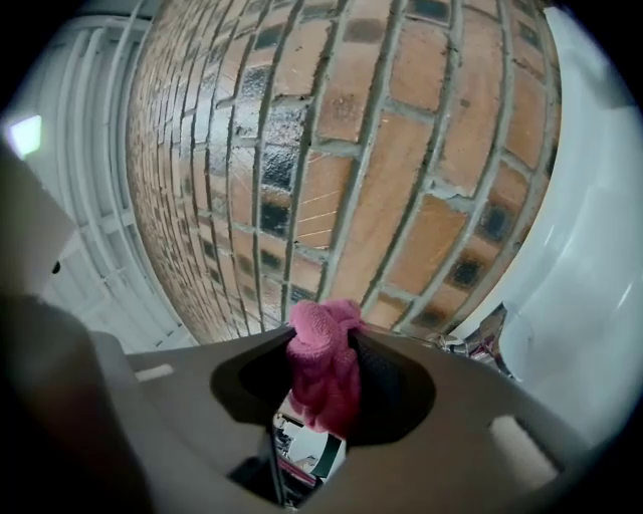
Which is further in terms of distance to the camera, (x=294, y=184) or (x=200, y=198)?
(x=200, y=198)

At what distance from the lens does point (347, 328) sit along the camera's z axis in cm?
9.0

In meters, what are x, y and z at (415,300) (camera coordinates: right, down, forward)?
(0.115, 0.058, 0.170)

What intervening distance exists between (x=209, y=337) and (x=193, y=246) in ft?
2.72

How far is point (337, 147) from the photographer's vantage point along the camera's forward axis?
5.13 inches

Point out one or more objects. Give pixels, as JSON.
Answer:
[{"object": "white sink", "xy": [589, 271]}, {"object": "faucet", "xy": [489, 342]}]

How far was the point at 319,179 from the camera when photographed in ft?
0.49

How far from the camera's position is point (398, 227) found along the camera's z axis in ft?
0.47

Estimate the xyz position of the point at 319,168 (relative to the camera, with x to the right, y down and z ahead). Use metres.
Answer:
(-0.004, -0.089, 0.145)

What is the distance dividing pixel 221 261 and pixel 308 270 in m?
0.21

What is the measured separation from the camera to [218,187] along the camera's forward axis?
0.671 ft

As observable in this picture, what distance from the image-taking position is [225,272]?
300 millimetres

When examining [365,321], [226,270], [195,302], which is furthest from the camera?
[195,302]

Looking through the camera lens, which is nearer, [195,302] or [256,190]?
[256,190]

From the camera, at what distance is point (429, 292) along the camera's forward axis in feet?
0.52

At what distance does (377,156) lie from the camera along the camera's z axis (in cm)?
12.2

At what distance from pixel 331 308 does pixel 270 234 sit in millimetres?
149
